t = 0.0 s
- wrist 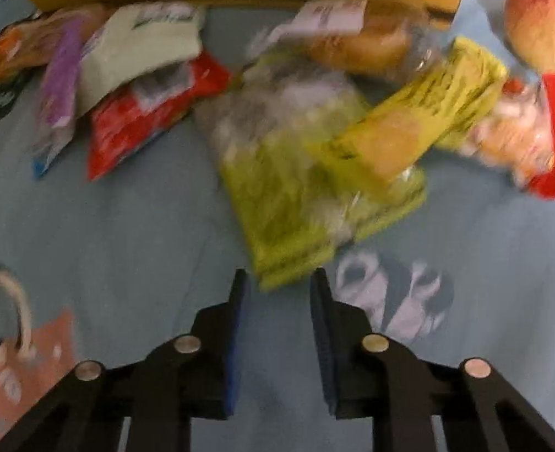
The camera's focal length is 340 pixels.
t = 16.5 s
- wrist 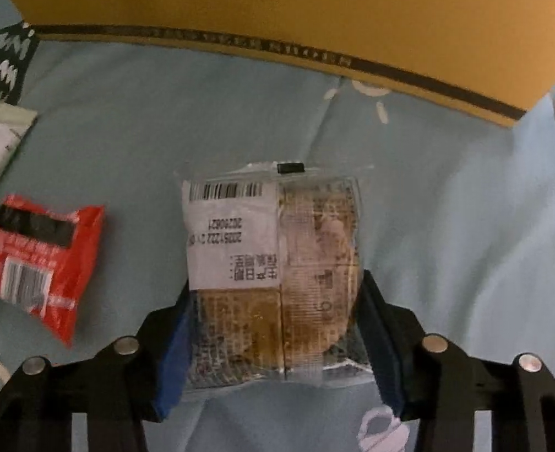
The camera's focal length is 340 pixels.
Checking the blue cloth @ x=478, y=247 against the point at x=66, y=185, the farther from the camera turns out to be the point at x=66, y=185.
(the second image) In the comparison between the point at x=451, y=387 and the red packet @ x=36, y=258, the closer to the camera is the point at x=451, y=387.
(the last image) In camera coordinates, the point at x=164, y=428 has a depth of 12 cm.
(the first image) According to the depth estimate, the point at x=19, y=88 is 22 cm from the camera.
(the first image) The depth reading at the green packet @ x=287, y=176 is 16 cm.
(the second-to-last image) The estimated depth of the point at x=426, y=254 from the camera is 17 cm.
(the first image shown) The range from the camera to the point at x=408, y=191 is 16 cm.
